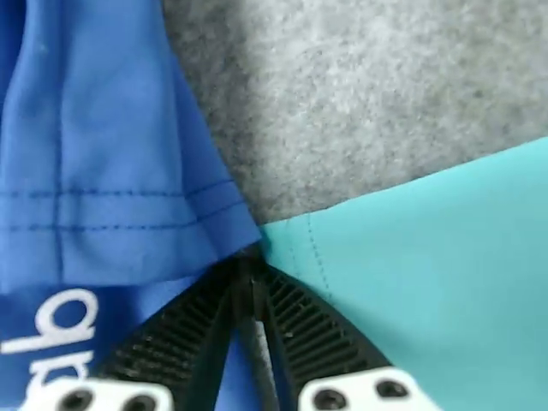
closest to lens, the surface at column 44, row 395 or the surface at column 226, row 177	the surface at column 44, row 395
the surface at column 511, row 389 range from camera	0.11 m
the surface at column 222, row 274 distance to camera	0.11 m
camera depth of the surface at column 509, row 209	0.11 m
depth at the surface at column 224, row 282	0.11 m
